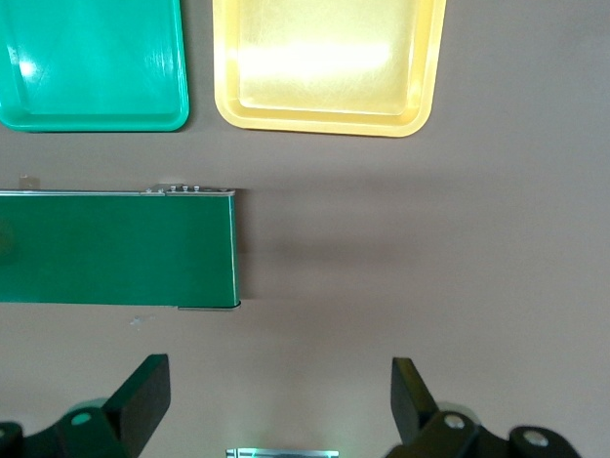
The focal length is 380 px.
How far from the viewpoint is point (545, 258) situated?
532 mm

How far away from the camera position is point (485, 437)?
103mm

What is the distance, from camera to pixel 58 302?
0.506 meters

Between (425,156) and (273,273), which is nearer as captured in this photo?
(425,156)

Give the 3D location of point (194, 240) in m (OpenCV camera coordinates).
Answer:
(-0.138, 0.015, 0.475)

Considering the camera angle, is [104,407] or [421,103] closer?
[104,407]

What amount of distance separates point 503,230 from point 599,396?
33.9 cm

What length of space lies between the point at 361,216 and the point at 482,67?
0.786 feet

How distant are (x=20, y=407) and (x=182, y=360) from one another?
313mm

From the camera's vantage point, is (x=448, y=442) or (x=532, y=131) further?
(x=532, y=131)

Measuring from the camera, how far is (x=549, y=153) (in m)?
0.490

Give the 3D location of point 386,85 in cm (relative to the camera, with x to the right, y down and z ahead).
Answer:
(10.3, -18.1, 47.4)

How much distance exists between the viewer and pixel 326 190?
1.700 feet

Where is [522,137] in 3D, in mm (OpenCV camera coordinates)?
(284, -120, 485)

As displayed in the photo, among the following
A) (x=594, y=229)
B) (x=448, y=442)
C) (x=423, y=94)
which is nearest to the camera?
(x=448, y=442)

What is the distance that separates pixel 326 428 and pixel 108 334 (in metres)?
0.391

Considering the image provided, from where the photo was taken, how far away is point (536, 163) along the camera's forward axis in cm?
49.4

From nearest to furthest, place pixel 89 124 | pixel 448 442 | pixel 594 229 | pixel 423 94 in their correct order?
pixel 448 442 < pixel 423 94 < pixel 89 124 < pixel 594 229

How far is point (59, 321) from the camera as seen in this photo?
60.0 centimetres

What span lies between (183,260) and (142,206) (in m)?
0.082

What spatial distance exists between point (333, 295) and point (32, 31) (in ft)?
1.721

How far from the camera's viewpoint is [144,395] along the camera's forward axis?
12.8 cm

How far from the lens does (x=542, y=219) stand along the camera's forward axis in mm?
516
